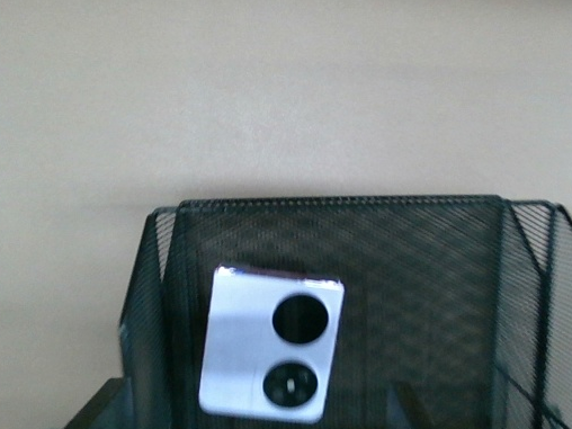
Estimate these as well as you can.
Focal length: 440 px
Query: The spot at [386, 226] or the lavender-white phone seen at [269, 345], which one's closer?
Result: The lavender-white phone seen at [269, 345], it seems.
